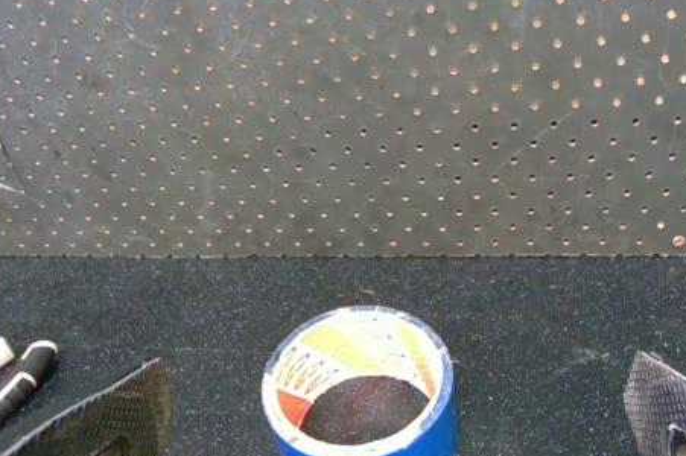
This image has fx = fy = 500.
Input: Suppose a fan blew on the pegboard at (542, 91) from the side that faces away from the centre of the picture. Which way would it get pushed, left or right?
Output: left
Input: If the pegboard at (542, 91) were pushed directly away from the centre of the photo, which way would it move in the image, right or left?
Output: right
